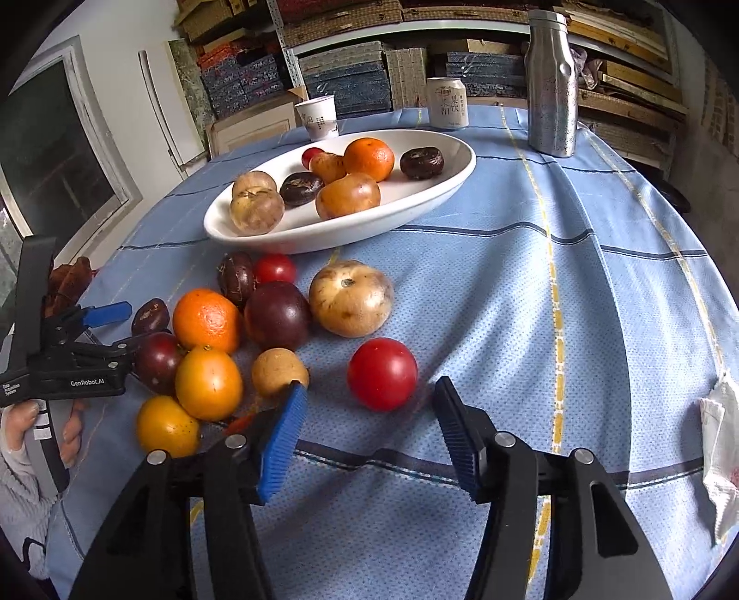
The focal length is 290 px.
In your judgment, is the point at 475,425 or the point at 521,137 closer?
the point at 475,425

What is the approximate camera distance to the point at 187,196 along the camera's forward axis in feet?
1.425

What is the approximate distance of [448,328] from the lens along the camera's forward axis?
5.71 inches

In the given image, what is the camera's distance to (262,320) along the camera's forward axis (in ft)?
0.446

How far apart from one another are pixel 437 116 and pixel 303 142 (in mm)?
263

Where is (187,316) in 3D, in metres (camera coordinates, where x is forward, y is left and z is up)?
(0.135, 0.102, -0.001)

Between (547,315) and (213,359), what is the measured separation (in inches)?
6.89

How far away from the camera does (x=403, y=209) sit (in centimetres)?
15.5

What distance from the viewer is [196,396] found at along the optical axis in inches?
4.48

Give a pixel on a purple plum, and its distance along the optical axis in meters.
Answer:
(276, 315), 0.135 meters

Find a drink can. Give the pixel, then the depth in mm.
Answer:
[445, 101], 329 mm

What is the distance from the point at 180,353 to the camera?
0.468ft

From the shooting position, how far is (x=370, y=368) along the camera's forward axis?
0.357 ft

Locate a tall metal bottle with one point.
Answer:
(552, 78)

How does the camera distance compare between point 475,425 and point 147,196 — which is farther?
point 147,196

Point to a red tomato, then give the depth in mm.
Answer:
(383,373), 108 mm

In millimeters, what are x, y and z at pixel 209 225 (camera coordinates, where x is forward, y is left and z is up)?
(202, 135, 75)

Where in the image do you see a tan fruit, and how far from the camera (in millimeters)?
(350,297), 135 millimeters

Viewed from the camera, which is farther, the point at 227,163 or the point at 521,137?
the point at 227,163

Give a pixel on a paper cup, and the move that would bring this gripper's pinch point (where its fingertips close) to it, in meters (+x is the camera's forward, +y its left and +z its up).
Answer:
(318, 117), offset (0.272, 0.093, 0.378)

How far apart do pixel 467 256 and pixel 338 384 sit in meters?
0.114

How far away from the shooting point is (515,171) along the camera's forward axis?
0.810ft
